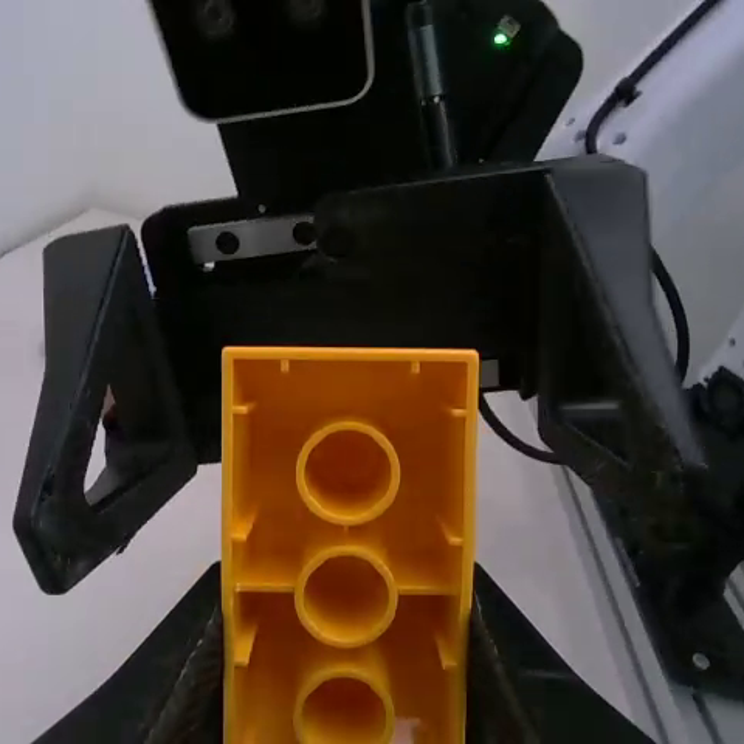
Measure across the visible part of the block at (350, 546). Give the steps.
True size ≈ 3.0 cm
Edges: (222, 545), (473, 547)
Size in the image = √((473 − 222)² + (547 − 545)²) = 251 px
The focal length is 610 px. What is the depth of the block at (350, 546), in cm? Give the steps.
Distance from the camera = focal length × true size / size in the image = 610 × 3.0 / 251 = 7.3 cm
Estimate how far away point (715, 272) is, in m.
0.85
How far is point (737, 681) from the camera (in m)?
0.40
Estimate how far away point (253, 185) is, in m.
0.15
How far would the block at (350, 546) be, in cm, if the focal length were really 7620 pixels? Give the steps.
Distance from the camera = focal length × true size / size in the image = 7620 × 3.0 / 251 = 91.1 cm
